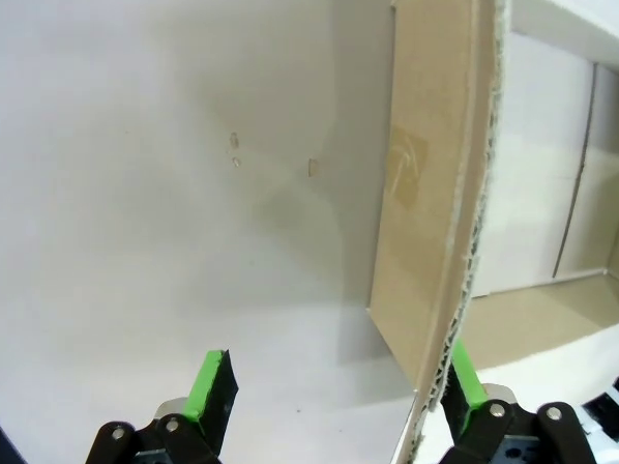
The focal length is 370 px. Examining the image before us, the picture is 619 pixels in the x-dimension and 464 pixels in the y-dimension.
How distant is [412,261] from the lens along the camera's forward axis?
0.725 ft

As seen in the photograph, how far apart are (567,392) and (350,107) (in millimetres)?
357

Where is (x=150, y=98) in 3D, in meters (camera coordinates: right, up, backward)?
(-0.102, 0.087, -0.218)

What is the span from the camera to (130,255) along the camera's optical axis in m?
0.254

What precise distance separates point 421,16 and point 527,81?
0.469 ft

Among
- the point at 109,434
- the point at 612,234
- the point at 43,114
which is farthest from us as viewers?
the point at 612,234

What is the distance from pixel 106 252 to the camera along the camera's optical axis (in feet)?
0.816

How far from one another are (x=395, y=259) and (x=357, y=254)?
48mm

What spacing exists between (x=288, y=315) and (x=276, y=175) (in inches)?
4.64

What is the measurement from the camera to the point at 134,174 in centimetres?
23.4

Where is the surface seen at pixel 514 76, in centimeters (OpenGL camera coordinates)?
(16.8, 13.1, -26.0)

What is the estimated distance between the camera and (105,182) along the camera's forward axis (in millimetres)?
231

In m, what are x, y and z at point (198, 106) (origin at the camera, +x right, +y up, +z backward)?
(-0.072, 0.082, -0.227)

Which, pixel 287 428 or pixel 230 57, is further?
pixel 287 428

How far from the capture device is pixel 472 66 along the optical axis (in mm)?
136

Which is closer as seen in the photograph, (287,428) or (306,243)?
(306,243)

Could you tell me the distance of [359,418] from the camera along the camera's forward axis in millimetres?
381

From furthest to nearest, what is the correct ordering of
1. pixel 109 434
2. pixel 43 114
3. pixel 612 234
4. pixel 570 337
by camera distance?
pixel 612 234 > pixel 570 337 > pixel 43 114 > pixel 109 434

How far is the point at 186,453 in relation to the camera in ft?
0.255

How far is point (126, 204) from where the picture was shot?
0.240m

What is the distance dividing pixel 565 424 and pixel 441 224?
118 millimetres

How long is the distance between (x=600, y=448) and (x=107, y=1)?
1.006 m
